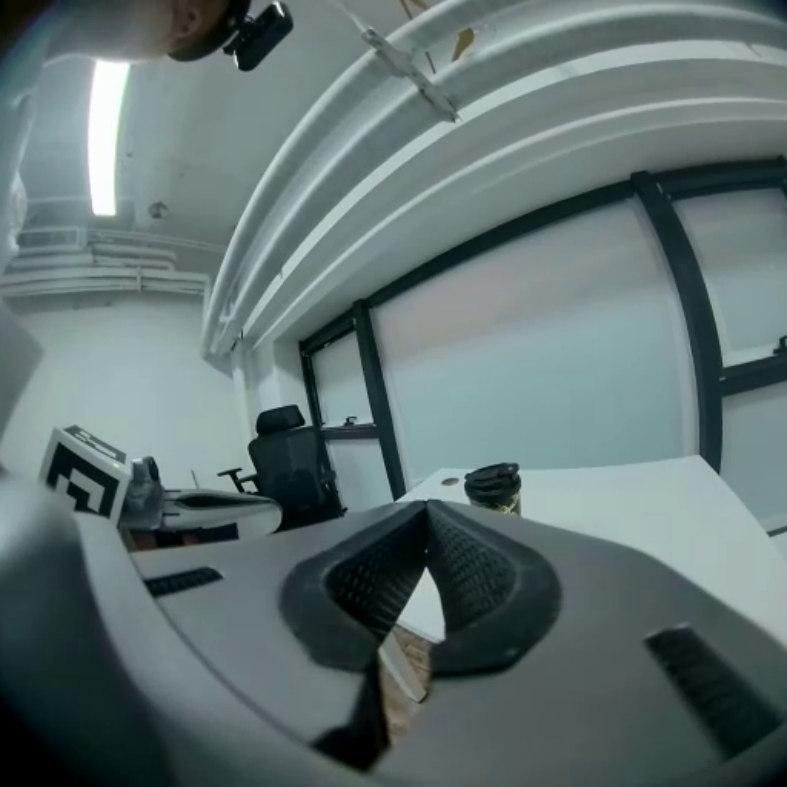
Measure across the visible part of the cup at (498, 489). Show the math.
Real size ≈ 8.3 cm
Edges: (464, 489), (520, 489)
Apparent size = 520 − 464 = 56 px
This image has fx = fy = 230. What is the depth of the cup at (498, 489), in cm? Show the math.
Distance from the camera = focal length × real size ÷ apparent size = 230 × 8.3 ÷ 56 = 34.1 cm
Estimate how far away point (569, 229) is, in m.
0.809
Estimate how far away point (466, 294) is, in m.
1.135
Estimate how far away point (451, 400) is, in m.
1.255
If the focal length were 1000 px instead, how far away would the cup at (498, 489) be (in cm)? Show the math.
Distance from the camera = focal length × real size ÷ apparent size = 1000 × 8.3 ÷ 56 = 148.2 cm
